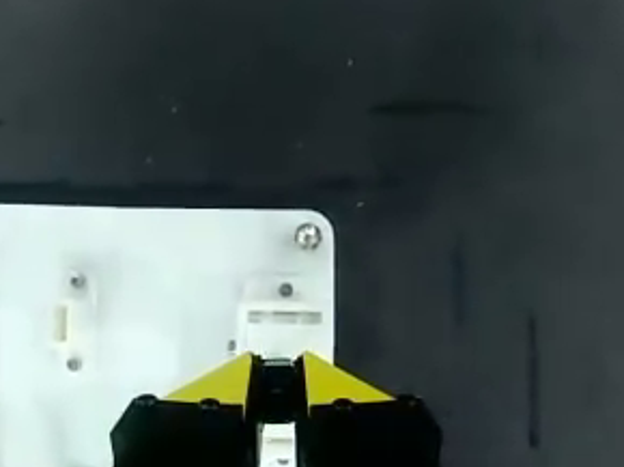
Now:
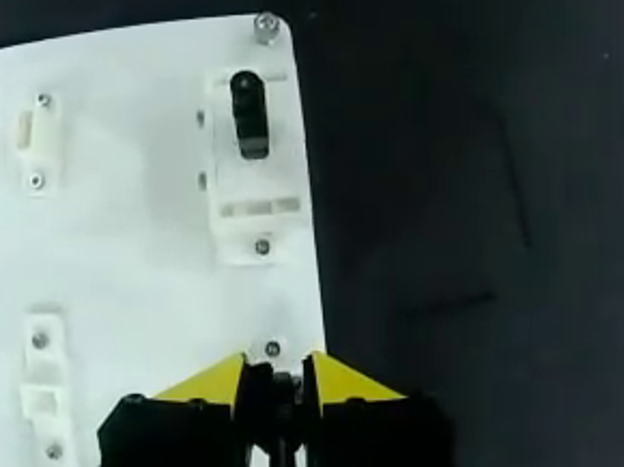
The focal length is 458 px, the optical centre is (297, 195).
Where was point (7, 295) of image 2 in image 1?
[48, 453]
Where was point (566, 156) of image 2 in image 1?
[592, 360]
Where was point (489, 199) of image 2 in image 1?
[506, 410]
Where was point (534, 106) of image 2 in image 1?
[571, 310]
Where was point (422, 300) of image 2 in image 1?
out of view
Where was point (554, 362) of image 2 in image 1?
out of view
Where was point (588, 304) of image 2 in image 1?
out of view
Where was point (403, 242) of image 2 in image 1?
hidden
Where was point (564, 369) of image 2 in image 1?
out of view
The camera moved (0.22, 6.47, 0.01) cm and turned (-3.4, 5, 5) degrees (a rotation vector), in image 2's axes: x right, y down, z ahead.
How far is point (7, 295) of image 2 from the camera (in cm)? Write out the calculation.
Match in image 1: (48, 453)
Lens distortion: too large to triangulate
Depth by eye ≈ 13.2 cm
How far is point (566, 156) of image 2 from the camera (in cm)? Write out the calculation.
Match in image 1: (592, 360)
Lens distortion: too large to triangulate
Depth by eye ≈ 16.4 cm
